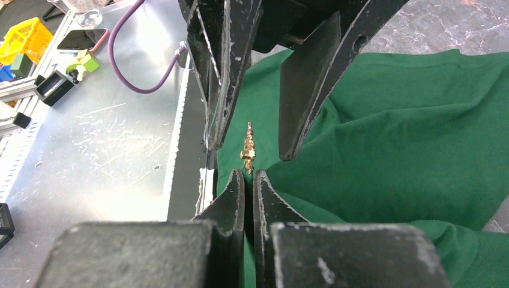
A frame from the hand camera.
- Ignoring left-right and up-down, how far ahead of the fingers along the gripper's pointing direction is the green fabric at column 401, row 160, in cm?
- 9.1 cm
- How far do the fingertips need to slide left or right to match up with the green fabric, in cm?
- Right: 17.2 cm
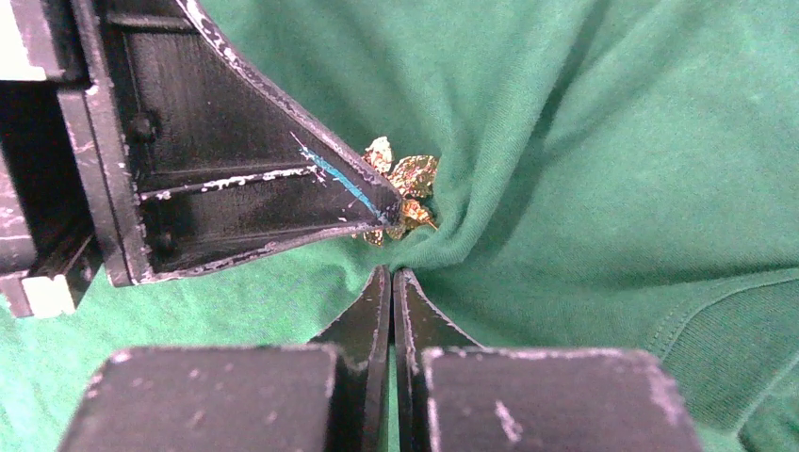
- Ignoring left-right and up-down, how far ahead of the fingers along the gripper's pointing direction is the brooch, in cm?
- 3.0 cm
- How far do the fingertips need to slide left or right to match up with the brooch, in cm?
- Right: 0.7 cm
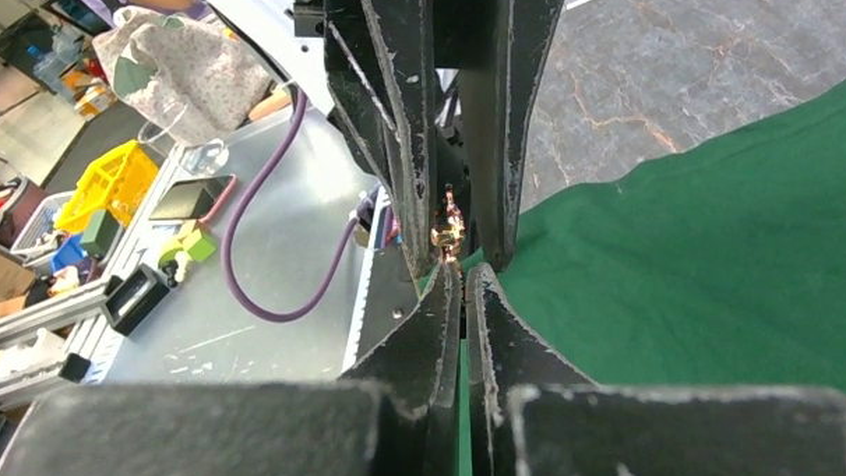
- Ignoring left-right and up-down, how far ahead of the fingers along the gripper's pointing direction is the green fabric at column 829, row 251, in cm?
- 12.3 cm
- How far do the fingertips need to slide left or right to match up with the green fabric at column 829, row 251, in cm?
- Right: 21.5 cm
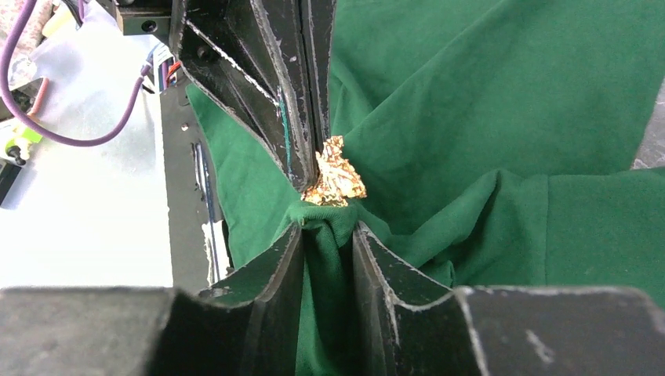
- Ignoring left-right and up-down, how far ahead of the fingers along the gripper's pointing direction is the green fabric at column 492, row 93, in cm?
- 12.8 cm
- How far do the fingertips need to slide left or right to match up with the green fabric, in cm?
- Right: 12.0 cm
